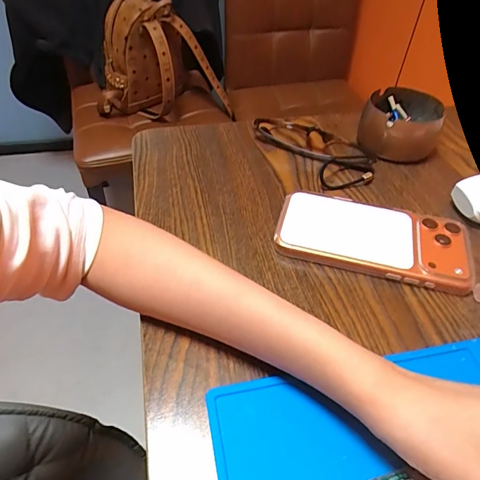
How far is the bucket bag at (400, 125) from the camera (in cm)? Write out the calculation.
Edges: (358, 123), (443, 123)
Physical size parallel to the image plane: about 9.8 cm
Size in pixels = 443 - 358 = 85 px
Focal length: about 390 px
Depth = focal length * physical size / size in pixels = 390 * 9.8 / 85 = 45.0 cm
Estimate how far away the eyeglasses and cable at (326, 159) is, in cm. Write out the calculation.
Edges: (258, 118), (349, 188)
Physical size parallel to the image plane: about 12.9 cm
Size in pixels = sqrt((349 - 258)^2 + (188 - 118)^2) = 115 px
Depth = focal length * physical size / size in pixels = 390 * 12.9 / 115 = 43.7 cm
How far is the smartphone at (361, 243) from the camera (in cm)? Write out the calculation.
Edges: (278, 220), (472, 262)
Physical size parallel to the image plane: about 17.7 cm
Size in pixels = sqrt((472 - 278)^2 + (262 - 220)^2) = 198 px
Depth = focal length * physical size / size in pixels = 390 * 17.7 / 198 = 34.9 cm
